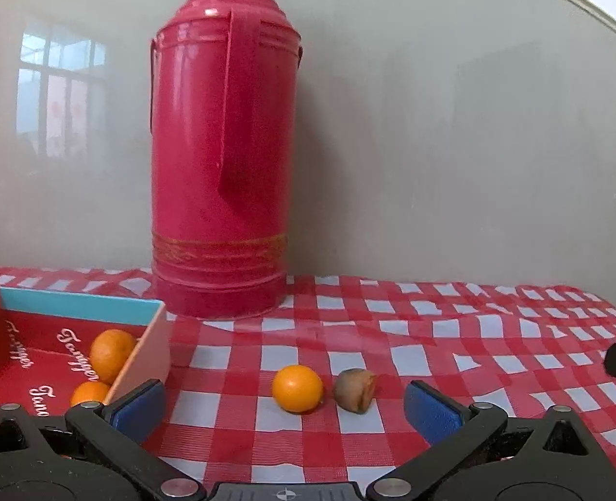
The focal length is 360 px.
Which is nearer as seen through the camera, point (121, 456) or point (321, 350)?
point (121, 456)

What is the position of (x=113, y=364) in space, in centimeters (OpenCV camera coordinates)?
(-13.2, 7.4, 21.2)

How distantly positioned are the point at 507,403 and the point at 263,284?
250 millimetres

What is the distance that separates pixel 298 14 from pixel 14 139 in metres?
0.46

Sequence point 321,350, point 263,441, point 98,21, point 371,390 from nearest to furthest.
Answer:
point 263,441
point 371,390
point 321,350
point 98,21

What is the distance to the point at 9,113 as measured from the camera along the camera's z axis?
15.61 inches

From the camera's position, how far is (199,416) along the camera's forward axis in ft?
0.70

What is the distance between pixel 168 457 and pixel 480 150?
52.1cm

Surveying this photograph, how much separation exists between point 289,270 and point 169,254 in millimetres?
197

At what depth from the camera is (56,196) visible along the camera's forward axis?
17.42 inches

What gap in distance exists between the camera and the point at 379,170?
1.550 feet

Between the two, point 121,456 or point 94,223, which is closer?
point 121,456

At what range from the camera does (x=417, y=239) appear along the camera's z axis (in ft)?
1.64

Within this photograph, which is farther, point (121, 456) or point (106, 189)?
point (106, 189)

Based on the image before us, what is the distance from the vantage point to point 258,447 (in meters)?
0.19

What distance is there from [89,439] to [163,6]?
52.2cm

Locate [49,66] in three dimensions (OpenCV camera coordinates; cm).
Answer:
(-37.4, -29.2, 38.8)

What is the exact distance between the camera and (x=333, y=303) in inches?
15.62

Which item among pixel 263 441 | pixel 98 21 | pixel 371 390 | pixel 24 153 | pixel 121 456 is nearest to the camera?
pixel 121 456

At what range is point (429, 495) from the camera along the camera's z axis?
2.22 inches

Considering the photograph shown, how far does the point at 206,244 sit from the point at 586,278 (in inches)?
26.21

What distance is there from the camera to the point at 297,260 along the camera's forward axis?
1.620 ft

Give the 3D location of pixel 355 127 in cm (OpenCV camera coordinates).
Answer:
(6.3, -16.3, 45.5)
